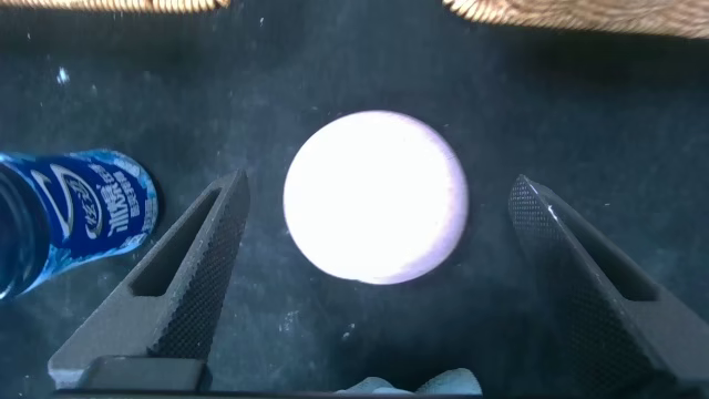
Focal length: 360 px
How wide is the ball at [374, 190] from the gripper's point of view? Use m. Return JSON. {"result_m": 0.064}
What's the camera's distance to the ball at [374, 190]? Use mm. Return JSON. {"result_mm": 116}
